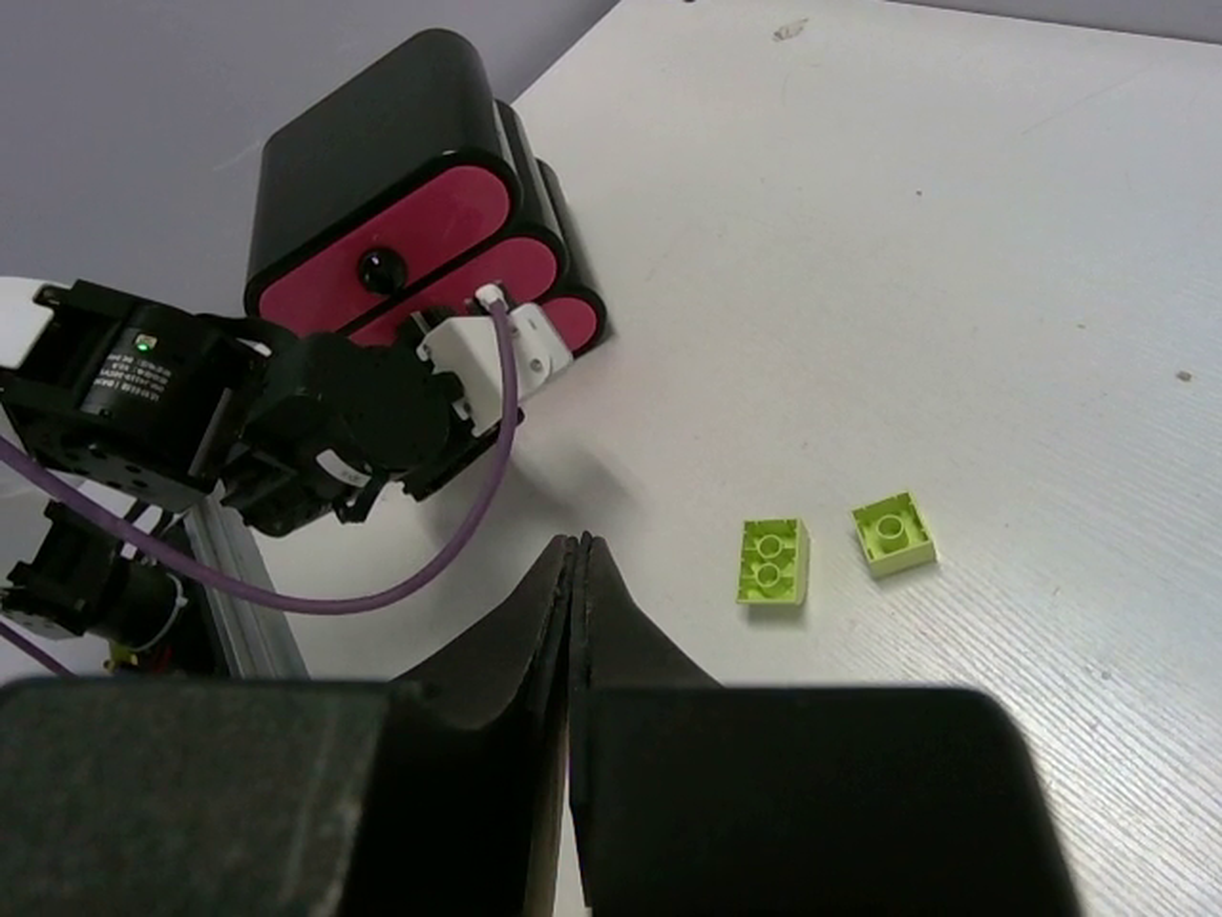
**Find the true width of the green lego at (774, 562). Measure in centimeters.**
3.6 cm

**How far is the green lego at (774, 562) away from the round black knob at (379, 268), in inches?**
11.2 in

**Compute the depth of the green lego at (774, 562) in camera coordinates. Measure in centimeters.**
39.2 cm

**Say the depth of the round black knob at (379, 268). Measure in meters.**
0.445 m

